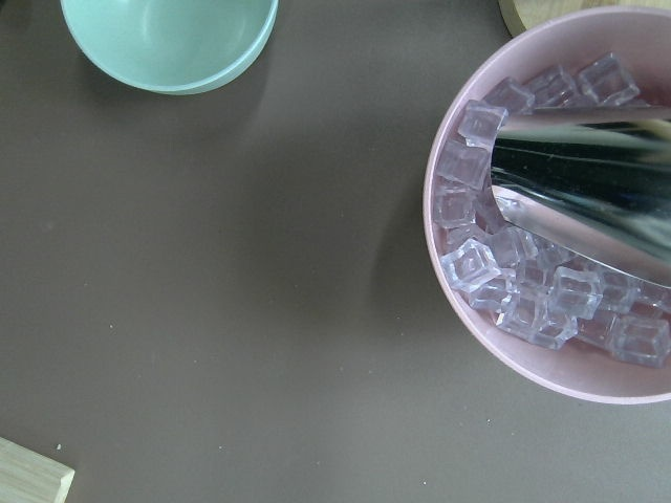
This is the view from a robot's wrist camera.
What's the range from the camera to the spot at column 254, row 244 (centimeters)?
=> 34.6 cm
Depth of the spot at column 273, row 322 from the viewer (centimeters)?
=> 34.6 cm
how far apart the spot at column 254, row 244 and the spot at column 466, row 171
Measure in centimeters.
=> 15.6 cm
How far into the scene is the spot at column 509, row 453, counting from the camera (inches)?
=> 13.4 in
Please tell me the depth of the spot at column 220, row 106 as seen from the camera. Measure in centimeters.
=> 34.7 cm
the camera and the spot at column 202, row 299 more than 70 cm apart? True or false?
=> false
